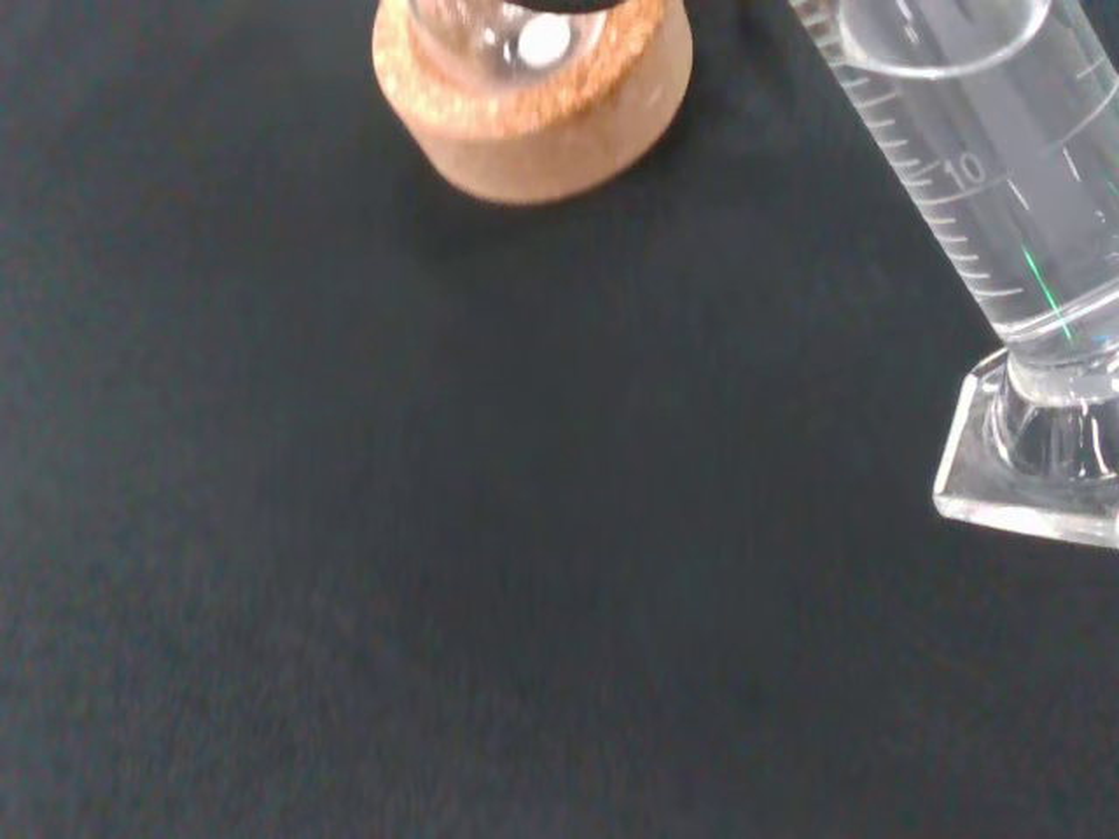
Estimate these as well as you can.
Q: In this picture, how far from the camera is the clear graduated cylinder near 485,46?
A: Maybe 26.1cm.
